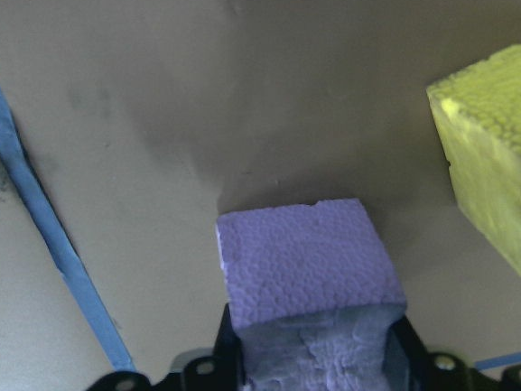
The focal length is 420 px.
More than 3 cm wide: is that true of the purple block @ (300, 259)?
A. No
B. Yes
B. Yes
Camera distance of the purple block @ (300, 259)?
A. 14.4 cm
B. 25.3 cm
A. 14.4 cm
